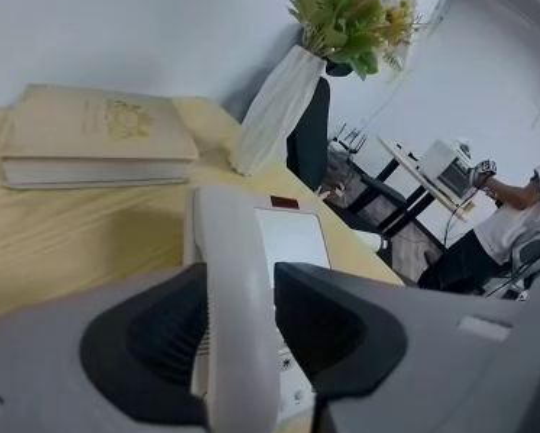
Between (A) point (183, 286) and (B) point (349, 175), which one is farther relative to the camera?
(B) point (349, 175)

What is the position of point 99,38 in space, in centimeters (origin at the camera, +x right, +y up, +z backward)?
(-24.9, 24.7, -18.9)

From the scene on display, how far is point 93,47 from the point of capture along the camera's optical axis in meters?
0.193

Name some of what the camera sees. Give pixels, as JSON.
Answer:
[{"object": "handset", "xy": [233, 284]}]

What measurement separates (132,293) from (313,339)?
70 mm

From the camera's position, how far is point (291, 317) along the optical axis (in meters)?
0.098

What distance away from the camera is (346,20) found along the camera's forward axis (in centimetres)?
17.8

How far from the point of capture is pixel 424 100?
2397mm

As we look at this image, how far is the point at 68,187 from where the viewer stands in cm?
17.8

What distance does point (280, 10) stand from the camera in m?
0.399

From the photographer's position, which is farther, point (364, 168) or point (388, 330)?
point (364, 168)

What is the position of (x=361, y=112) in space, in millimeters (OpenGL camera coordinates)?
(1193, 1258, -2473)

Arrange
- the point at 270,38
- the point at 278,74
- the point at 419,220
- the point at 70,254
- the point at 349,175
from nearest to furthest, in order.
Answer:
1. the point at 70,254
2. the point at 278,74
3. the point at 270,38
4. the point at 349,175
5. the point at 419,220

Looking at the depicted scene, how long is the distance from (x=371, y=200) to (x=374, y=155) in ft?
7.452

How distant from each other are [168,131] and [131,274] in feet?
0.605

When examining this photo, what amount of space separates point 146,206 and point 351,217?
1009 millimetres

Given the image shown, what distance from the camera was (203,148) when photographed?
13.73 inches

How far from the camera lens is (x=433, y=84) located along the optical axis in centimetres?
225.1
